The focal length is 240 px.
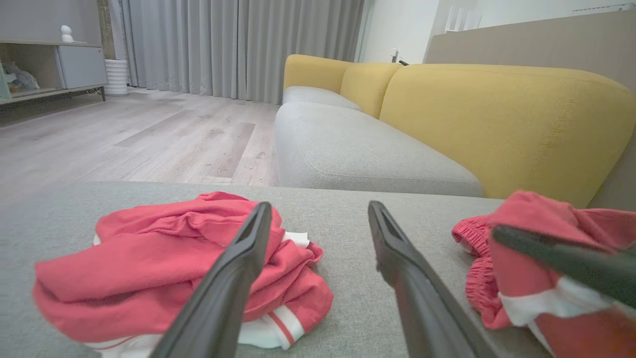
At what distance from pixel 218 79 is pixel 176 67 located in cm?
53.3

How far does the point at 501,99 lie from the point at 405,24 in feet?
5.52

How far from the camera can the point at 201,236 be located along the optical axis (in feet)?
0.60

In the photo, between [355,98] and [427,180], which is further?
[355,98]

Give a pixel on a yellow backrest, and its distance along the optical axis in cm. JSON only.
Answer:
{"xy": [497, 125], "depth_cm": 74.0}

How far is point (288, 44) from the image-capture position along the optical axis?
3.20m

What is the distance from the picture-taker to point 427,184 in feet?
2.18

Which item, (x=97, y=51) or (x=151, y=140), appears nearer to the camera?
(x=151, y=140)

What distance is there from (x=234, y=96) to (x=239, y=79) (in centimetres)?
24.3

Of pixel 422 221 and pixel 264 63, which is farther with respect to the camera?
pixel 264 63

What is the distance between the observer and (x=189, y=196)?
1.131ft

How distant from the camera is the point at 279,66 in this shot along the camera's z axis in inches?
129.99

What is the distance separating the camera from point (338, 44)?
3.29m

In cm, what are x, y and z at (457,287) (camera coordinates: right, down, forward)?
(13.8, 9.7, 23.7)

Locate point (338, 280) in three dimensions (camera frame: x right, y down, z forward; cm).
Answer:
(1.9, 8.4, 22.6)

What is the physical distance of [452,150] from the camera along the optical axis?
3.020 feet

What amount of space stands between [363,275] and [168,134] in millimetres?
1848

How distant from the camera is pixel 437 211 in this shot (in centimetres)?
39.1
